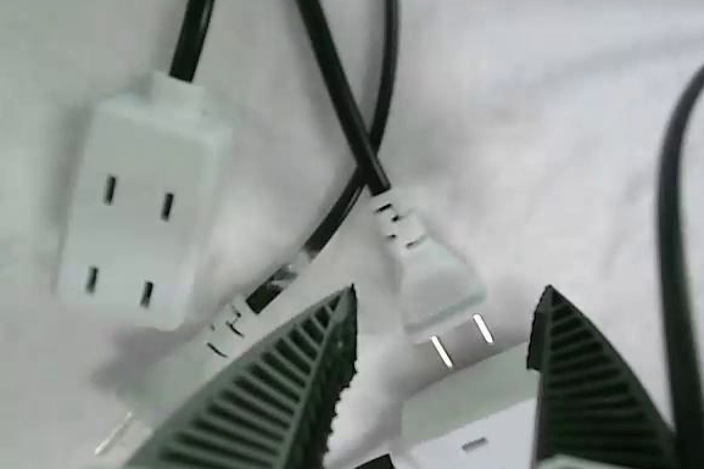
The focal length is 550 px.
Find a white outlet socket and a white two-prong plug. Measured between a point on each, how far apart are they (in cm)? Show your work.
White outlet socket: at (139, 207), depth ~ 12.6 cm
White two-prong plug: at (428, 280), depth ~ 14.7 cm
Gap in the image plane ~ 7.0 cm
Depth gap = 14.7 - 12.6 = 2.1 cm
Straight-line distance = sqrt(gap in the image plane**2 + depth gap**2) = sqrt(7.0**2 + 2.1**2) = 7.3 cm
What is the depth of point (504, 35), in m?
0.138
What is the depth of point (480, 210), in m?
0.147
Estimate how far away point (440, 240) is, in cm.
14.8
